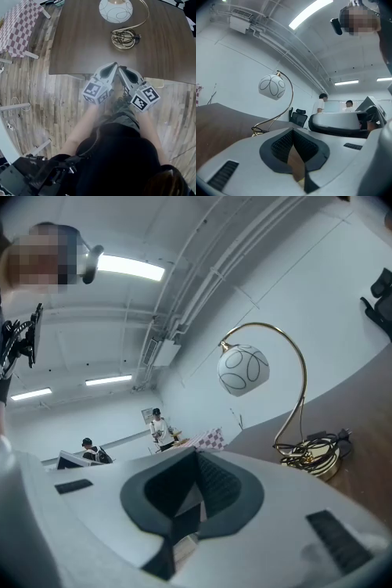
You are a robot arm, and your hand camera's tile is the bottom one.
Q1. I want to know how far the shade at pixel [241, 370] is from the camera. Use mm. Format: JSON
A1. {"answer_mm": 218}

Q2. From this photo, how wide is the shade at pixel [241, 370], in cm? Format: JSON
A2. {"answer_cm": 10.7}

